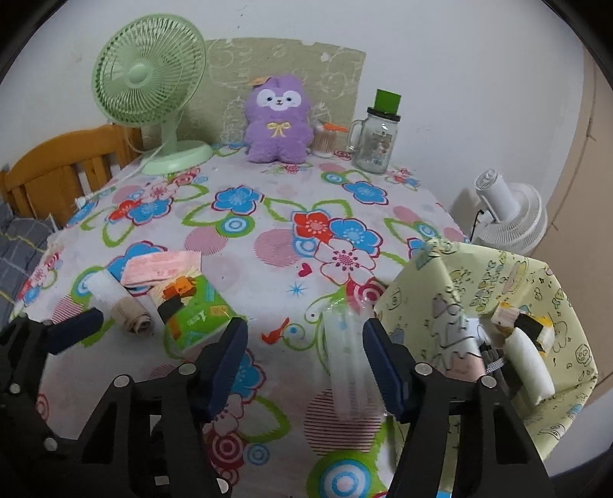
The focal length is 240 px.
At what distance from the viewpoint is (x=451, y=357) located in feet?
0.311

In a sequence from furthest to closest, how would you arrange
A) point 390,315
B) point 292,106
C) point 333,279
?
point 292,106 > point 333,279 > point 390,315

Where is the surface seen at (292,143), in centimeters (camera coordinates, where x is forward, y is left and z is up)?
(42.2, 2.3, 23.3)

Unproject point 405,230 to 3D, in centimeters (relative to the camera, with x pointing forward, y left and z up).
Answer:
(32.7, -15.1, 4.8)

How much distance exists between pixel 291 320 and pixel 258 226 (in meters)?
0.137

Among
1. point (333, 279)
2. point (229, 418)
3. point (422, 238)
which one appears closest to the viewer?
point (229, 418)

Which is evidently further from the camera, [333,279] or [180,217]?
[180,217]

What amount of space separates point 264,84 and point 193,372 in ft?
1.747

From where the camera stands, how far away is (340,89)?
0.454m

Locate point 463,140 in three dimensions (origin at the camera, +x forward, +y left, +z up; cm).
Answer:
(53.5, -49.2, 37.7)

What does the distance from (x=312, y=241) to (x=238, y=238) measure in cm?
8.7

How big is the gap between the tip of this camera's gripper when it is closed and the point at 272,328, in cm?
7.1

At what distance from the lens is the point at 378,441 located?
5.12 inches

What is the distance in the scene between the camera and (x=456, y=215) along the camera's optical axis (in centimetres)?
73.9

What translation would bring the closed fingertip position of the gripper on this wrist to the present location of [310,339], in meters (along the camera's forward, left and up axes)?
(0.060, -0.004, -0.028)

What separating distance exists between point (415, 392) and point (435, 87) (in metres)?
0.705

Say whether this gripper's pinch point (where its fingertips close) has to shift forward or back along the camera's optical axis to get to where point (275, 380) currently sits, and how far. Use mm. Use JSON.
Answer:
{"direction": "forward", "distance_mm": 31}

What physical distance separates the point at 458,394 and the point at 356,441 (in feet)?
0.355

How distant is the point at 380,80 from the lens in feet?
1.422

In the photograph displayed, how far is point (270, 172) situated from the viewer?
411 millimetres

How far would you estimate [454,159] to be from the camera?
1.922 ft

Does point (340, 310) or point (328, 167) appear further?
point (328, 167)

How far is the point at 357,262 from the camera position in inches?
10.32

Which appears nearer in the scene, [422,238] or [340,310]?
[340,310]

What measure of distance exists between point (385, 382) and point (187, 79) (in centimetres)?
44.4

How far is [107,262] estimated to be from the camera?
213 mm

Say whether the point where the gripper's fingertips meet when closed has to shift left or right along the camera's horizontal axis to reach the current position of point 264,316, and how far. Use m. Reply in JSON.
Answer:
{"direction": "left", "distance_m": 0.036}
